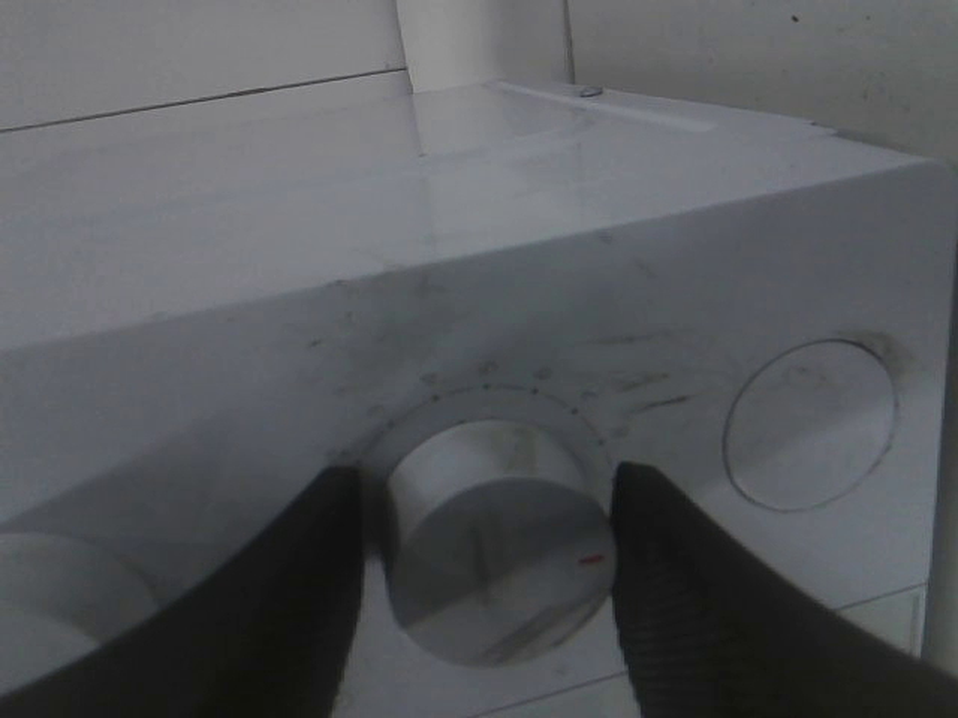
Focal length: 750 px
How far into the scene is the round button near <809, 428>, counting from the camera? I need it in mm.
Approx. 139 mm
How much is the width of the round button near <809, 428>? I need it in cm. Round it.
Approx. 3 cm
